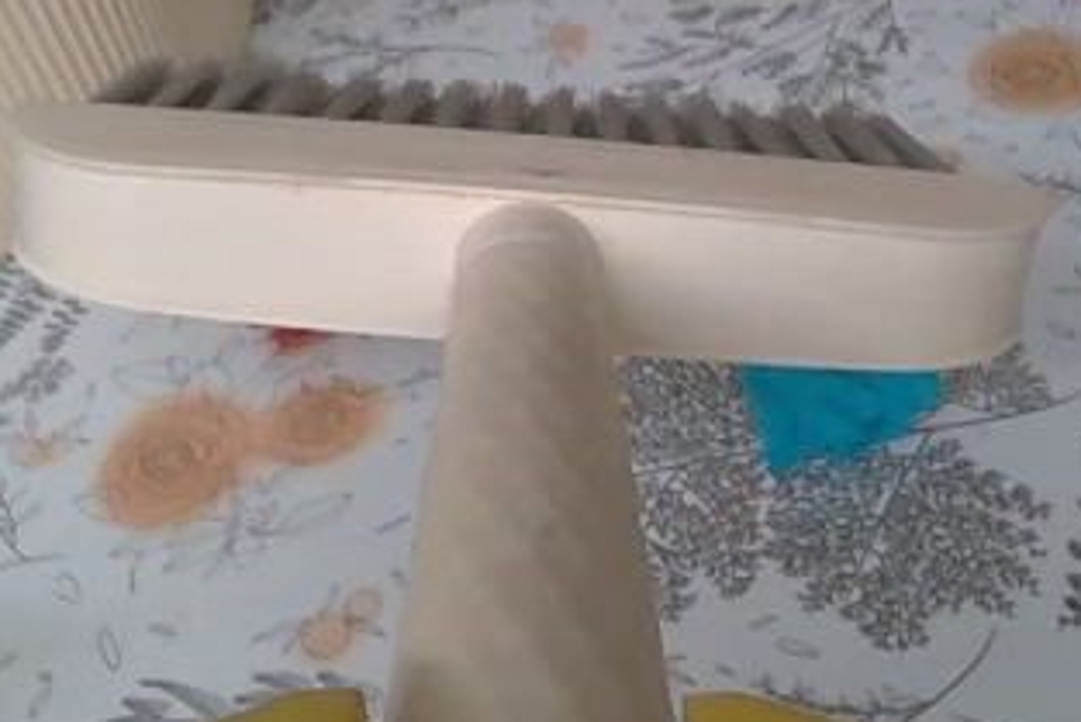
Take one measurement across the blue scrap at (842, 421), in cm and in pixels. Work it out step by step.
True size ≈ 3.8 cm
Endpoints: (754, 421), (916, 421)
Apparent size = 916 − 754 = 162 px
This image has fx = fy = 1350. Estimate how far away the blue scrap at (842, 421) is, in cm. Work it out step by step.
Depth = focal length × true size ÷ apparent size = 1350 × 3.8 ÷ 162 = 31.7 cm
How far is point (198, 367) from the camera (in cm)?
39.5
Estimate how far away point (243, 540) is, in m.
0.346
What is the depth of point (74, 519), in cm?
36.2
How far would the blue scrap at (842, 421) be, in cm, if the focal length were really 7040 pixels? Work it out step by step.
Depth = focal length × true size ÷ apparent size = 7040 × 3.8 ÷ 162 = 165.1 cm
